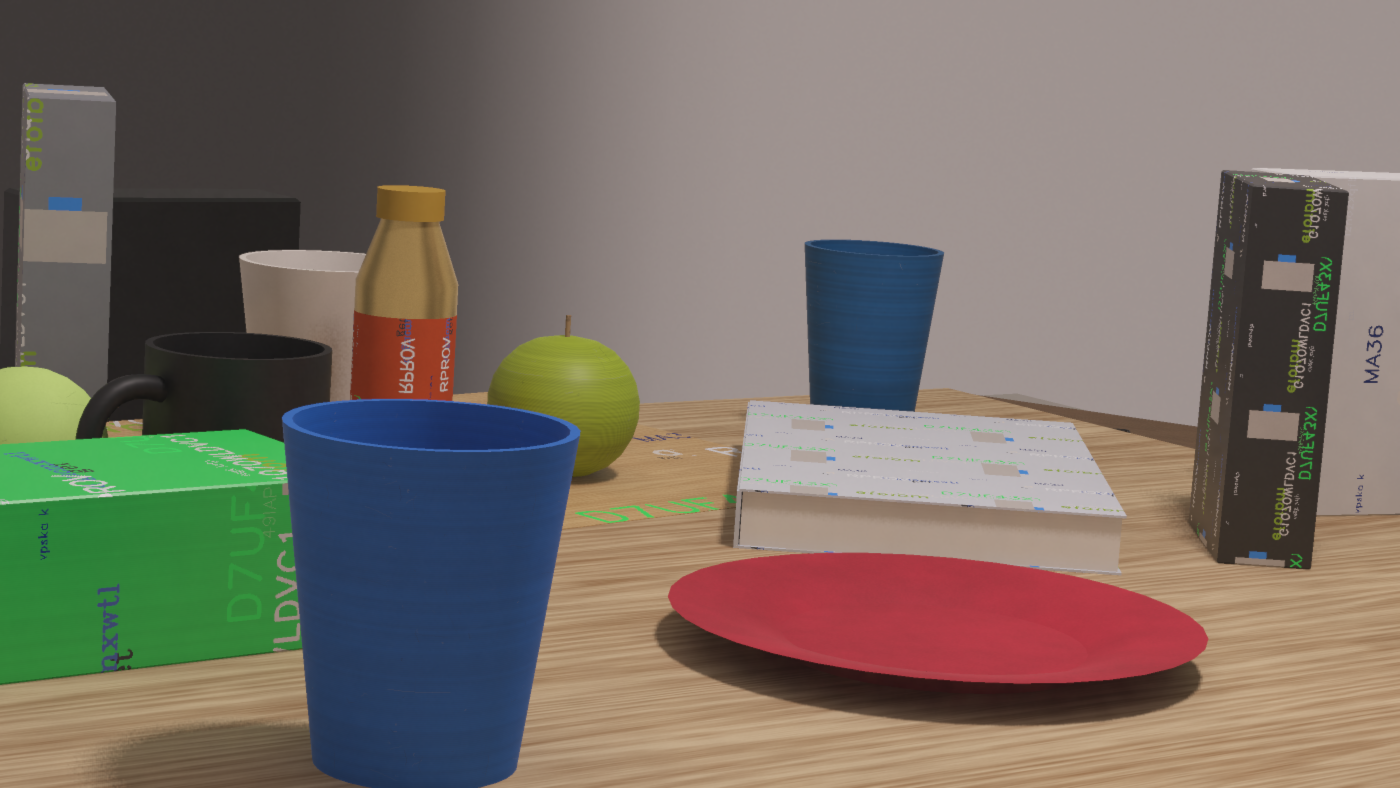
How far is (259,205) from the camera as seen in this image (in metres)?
2.998

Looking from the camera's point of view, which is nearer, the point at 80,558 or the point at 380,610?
the point at 380,610

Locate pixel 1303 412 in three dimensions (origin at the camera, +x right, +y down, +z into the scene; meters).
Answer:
(0.260, 0.008, 1.203)

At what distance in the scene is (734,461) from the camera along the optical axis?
138.2cm

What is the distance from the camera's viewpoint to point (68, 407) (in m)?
1.095

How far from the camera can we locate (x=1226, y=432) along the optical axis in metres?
1.212

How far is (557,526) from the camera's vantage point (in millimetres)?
824

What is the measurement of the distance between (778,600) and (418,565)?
0.284m

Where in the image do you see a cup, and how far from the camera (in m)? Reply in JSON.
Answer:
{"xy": [423, 581], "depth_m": 0.798}

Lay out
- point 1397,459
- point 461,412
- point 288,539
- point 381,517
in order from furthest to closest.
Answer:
point 1397,459, point 288,539, point 461,412, point 381,517

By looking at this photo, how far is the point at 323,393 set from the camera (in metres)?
1.110

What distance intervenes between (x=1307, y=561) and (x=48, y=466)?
0.554 metres

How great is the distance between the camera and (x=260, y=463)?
3.218ft

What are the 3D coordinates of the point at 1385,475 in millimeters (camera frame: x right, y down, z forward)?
(331, 39, 1349)

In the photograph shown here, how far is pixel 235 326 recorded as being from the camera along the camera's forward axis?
3.005 meters

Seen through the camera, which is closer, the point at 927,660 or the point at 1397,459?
the point at 927,660

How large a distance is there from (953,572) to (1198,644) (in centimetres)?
13.2

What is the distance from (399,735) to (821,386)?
651 mm

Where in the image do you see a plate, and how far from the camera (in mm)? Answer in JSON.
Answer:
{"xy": [937, 621], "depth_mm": 1055}
